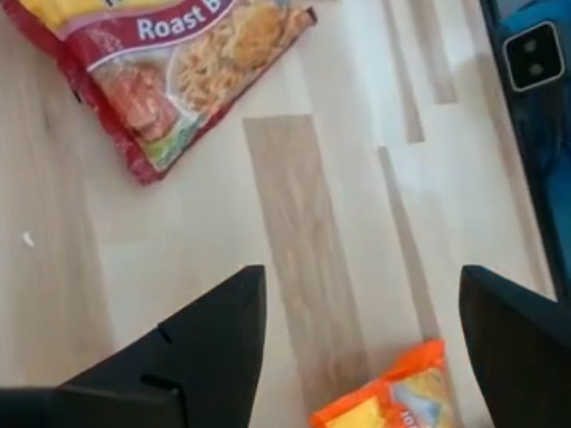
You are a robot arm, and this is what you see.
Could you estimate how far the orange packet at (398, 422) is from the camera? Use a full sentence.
The orange packet at (398, 422) has a depth from the camera of 0.26 m.
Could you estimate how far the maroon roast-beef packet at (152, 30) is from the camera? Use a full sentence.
The maroon roast-beef packet at (152, 30) has a depth from the camera of 0.24 m.
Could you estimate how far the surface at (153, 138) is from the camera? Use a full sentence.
The surface at (153, 138) has a depth from the camera of 0.24 m.
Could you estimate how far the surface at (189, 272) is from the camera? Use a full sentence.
The surface at (189, 272) has a depth from the camera of 0.25 m.
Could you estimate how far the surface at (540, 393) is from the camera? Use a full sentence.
The surface at (540, 393) has a depth from the camera of 0.07 m.
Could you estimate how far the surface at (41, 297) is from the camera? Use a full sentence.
The surface at (41, 297) has a depth from the camera of 0.22 m.
